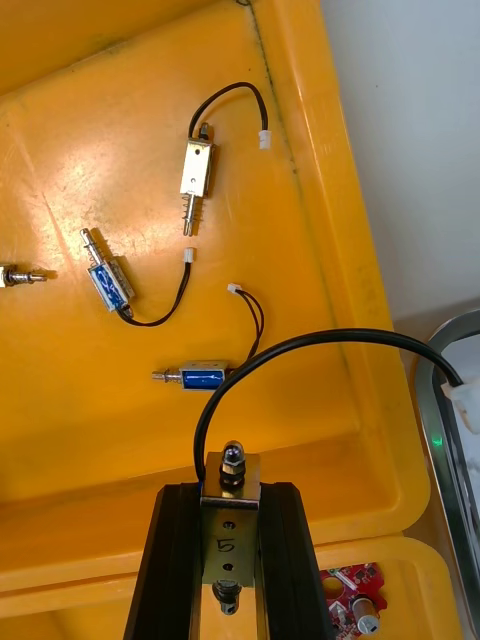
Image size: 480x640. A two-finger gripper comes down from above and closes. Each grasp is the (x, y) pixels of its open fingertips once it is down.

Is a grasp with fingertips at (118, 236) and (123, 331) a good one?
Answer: Yes

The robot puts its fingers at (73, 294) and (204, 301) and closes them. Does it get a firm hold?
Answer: Yes

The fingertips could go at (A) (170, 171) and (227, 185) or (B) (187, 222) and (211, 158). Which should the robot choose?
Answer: A

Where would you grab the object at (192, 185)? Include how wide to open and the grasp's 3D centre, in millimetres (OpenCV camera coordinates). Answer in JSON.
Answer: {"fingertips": [[166, 184], [227, 196]], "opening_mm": 36, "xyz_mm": [-20, -70, 230]}

